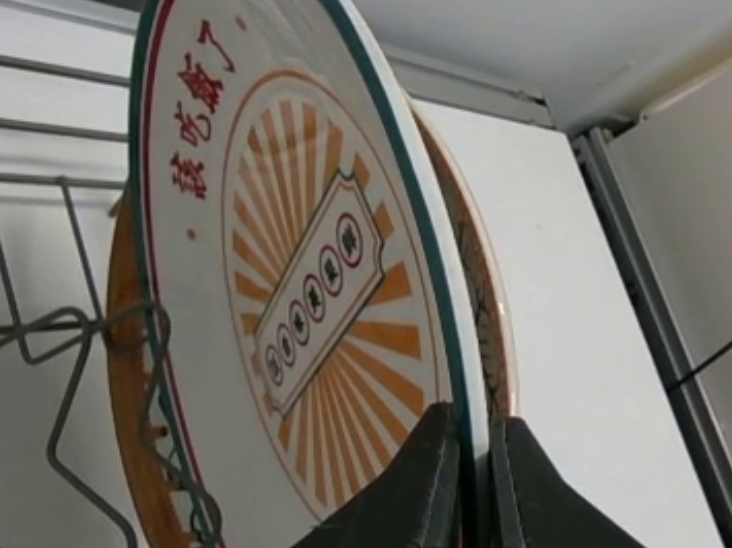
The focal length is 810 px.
Input: In this photo, does the surface at (384,347) lie less than 400 mm from the point the shot was taken from?
Output: Yes
Input: Is the surface at (650,233) or is the surface at (557,310) the farther one from the camera?
Output: surface at (650,233)
Input: Camera distance of the surface at (153,182) in mm? No need to be exact. Number only.
Output: 265
Input: How much is the distance from the surface at (384,347) to the surface at (648,369) in mm? No need to be exact. Number only.
Output: 527
Input: how far away is the surface at (508,202) from the camera in this shot
Use mm. No need to be exact. Number only.
Output: 606
